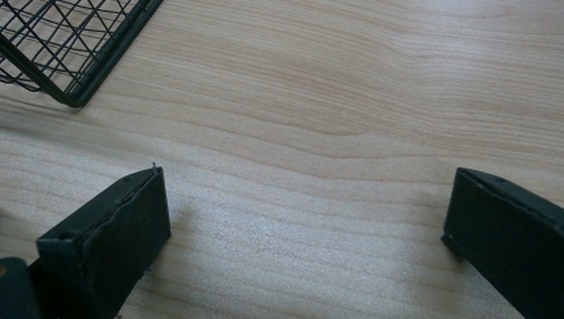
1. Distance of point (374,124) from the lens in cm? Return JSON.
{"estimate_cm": 11.6}
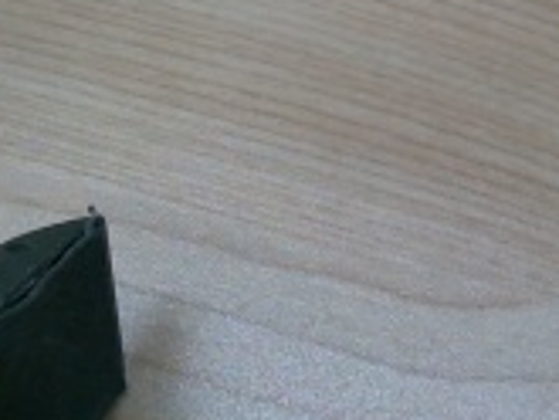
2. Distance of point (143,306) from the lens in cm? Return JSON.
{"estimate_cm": 10.7}
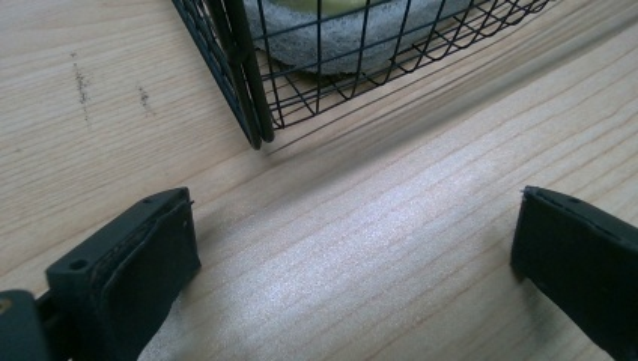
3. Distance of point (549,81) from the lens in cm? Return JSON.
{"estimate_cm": 12.7}
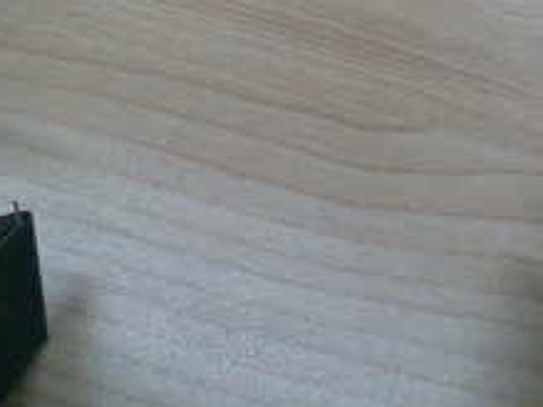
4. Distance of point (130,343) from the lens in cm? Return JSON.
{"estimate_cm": 9.6}
